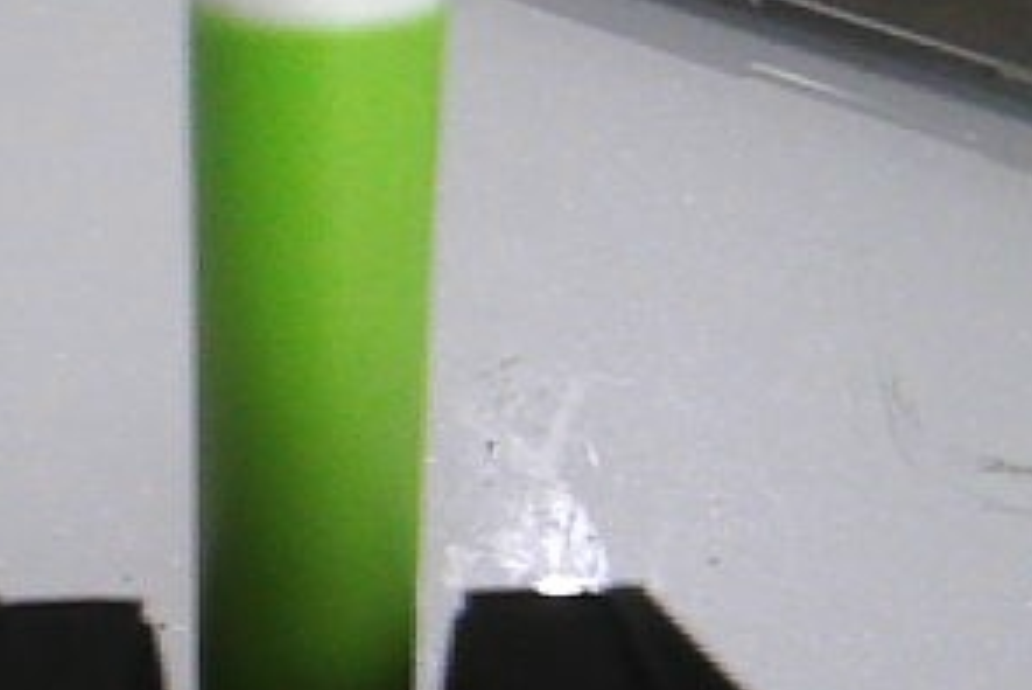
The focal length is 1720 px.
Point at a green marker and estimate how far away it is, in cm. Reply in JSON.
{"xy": [320, 19], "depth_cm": 9.0}
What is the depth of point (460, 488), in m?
0.320
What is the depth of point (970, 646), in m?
0.291
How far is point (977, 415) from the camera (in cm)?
32.1
